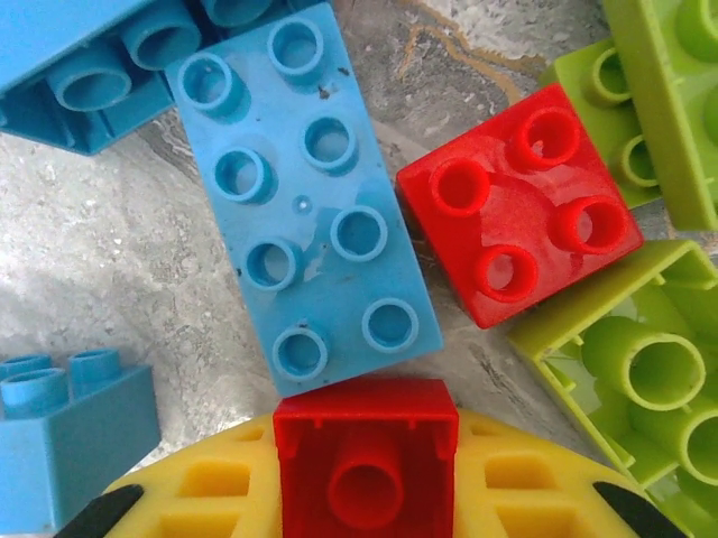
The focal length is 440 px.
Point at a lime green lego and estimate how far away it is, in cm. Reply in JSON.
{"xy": [622, 346], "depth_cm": 7.4}
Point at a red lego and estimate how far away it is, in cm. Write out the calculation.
Pixel: (522, 213)
Edge pixels: (437, 255), (602, 161)
Size in pixels = √((602 − 437)² + (255 − 161)²) = 190 px
Physical size ≈ 3.1 cm
Distance from the camera = focal length × physical size / size in pixels = 440 × 3.1 / 190 = 7.2 cm
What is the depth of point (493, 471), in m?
0.070
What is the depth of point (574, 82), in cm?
8.1
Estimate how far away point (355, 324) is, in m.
0.076
